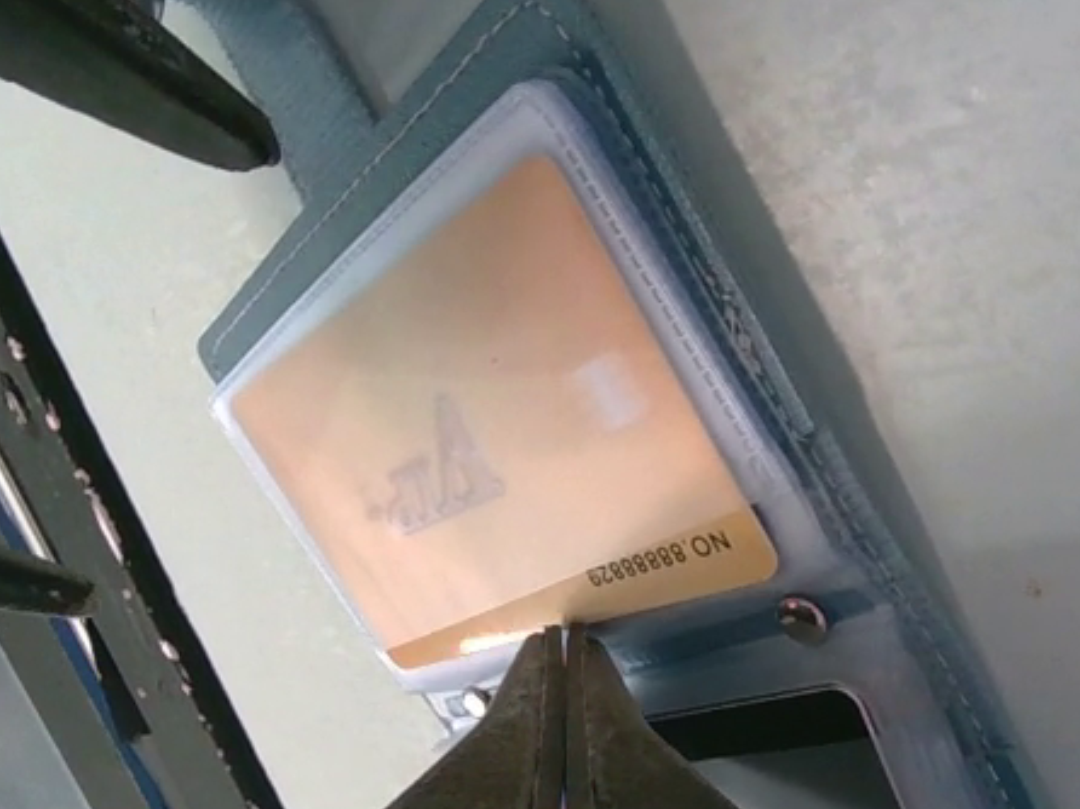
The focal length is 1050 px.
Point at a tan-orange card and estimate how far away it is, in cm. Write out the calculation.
Position in the image: (470, 425)
Edge pixels: (385, 271), (579, 618)
Apparent size = sqrt((579 - 385)^2 + (618 - 271)^2) = 398 px
Actual size: about 5.3 cm
Distance = focal length * actual size / apparent size = 1050 * 5.3 / 398 = 14.0 cm
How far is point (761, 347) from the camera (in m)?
0.11
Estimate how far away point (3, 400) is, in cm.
26.1
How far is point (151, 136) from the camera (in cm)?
13.4
